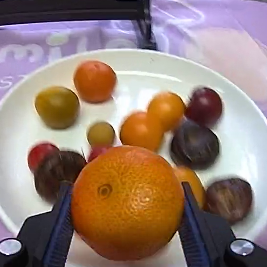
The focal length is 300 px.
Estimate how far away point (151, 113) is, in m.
0.273
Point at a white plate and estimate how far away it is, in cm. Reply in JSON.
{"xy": [266, 138], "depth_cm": 25.5}
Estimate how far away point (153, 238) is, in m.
0.093
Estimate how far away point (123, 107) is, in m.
0.307
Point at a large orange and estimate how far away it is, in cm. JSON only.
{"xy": [128, 202], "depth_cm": 9.3}
